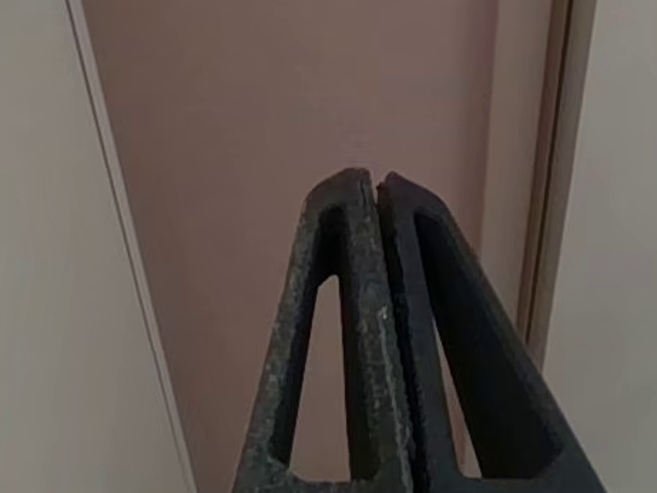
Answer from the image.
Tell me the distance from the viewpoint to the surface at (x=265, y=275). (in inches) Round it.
Around 29 inches
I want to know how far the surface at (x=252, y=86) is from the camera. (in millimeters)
Around 636 millimeters
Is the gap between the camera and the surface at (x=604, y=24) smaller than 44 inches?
Yes
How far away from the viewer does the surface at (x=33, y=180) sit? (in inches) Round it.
Around 17 inches
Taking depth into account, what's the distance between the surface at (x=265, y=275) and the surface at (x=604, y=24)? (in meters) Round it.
Around 0.33 meters
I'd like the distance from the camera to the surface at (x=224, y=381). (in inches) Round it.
Around 33 inches
